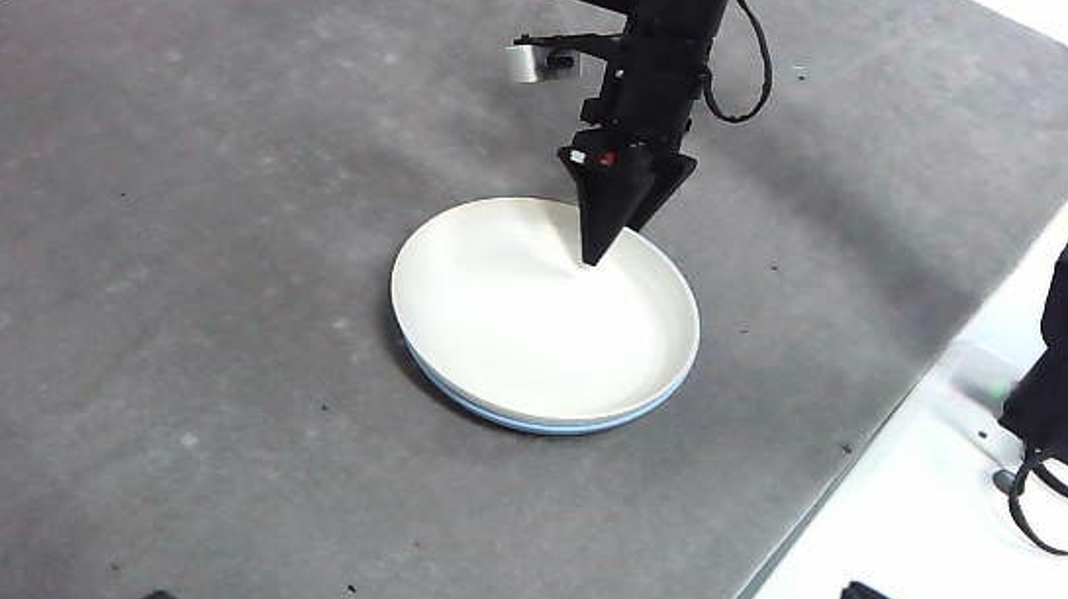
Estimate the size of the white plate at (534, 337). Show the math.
Physical size ≈ 20.2 cm
Opposite edges: (392, 294), (698, 335)
Size in the image = √((698 - 392)² + (335 - 294)²) = 309 px
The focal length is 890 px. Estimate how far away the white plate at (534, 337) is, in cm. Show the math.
Distance from the camera = focal length × physical size / size in the image = 890 × 20.2 / 309 = 58.2 cm
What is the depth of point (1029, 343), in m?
0.644
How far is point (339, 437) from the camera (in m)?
0.535
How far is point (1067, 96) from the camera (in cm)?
84.7
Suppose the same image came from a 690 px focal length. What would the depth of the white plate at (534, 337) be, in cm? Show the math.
Distance from the camera = focal length × physical size / size in the image = 690 × 20.2 / 309 = 45.1 cm
